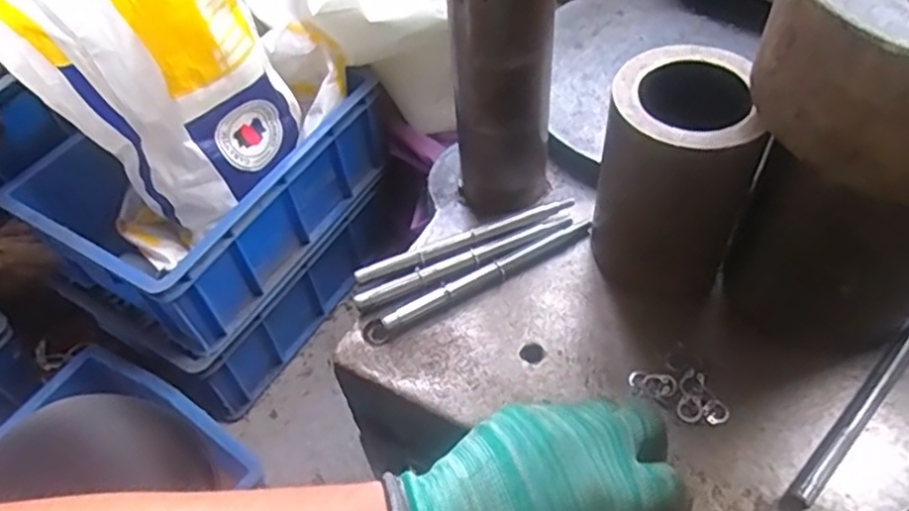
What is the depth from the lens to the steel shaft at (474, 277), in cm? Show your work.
Edge pixels: (382, 327), (590, 227)
Real span parallel to the image plane ≈ 15.6 cm
Apparent span = √((590 - 382)² + (327 - 227)²) = 231 px
Focal length ≈ 670 px
Distance = focal length × real span / apparent span = 670 × 15.6 / 231 = 45.2 cm
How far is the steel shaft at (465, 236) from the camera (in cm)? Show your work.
Edge pixels: (355, 278), (573, 202)
Real span parallel to the image plane ≈ 16.1 cm
Apparent span = √((573 - 355)² + (278 - 202)²) = 231 px
Distance = focal length × real span / apparent span = 670 × 16.1 / 231 = 46.7 cm
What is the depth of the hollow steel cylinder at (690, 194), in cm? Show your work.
Edge pixels: (705, 47), (668, 309)
Real span parallel to the image plane ≈ 16.5 cm
Apparent span = √((705 - 668)² + (309 - 47)²) = 265 px
Distance = focal length × real span / apparent span = 670 × 16.5 / 265 = 41.7 cm
